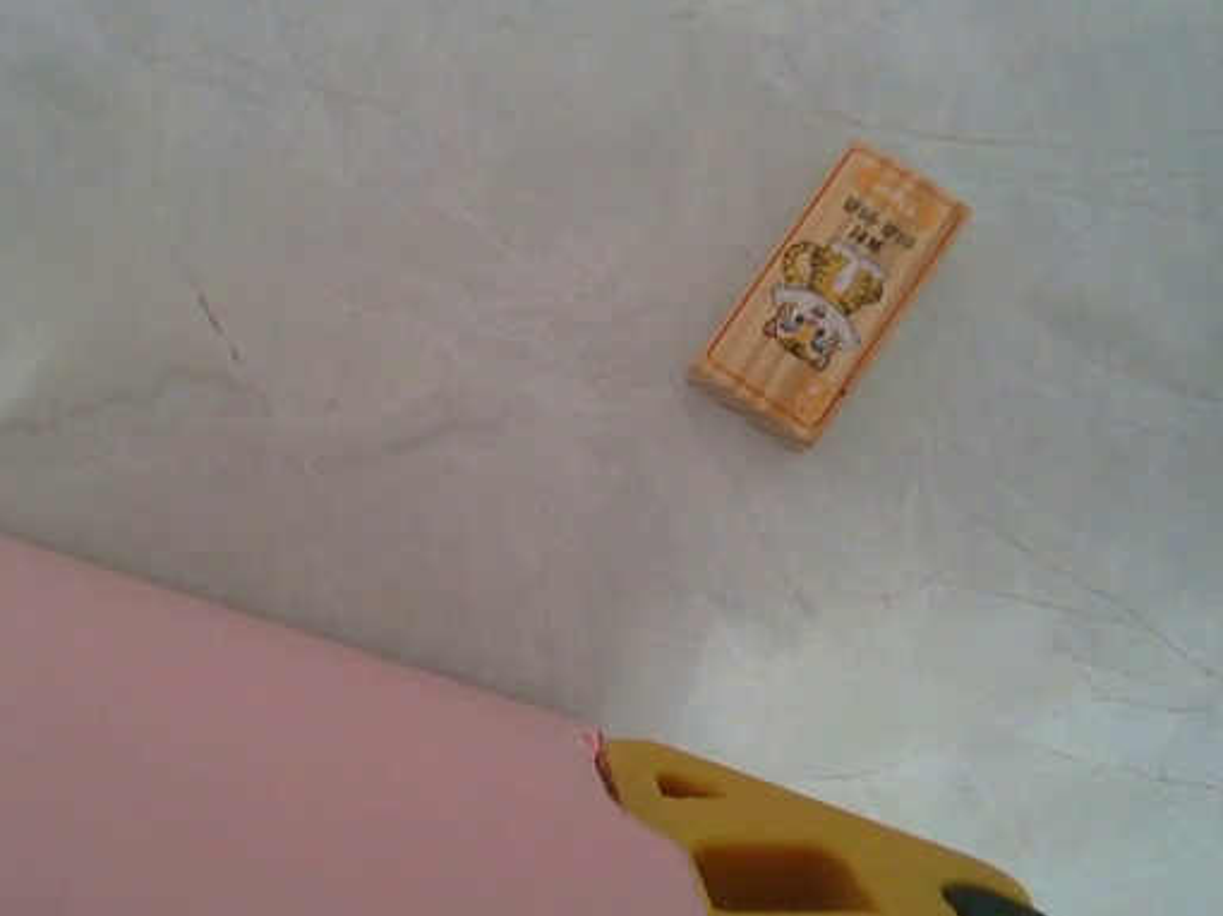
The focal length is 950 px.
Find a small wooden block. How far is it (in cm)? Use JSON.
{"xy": [835, 286], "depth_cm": 19.0}
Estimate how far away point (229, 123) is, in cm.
21.7
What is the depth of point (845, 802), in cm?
19.0
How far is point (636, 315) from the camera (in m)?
0.206
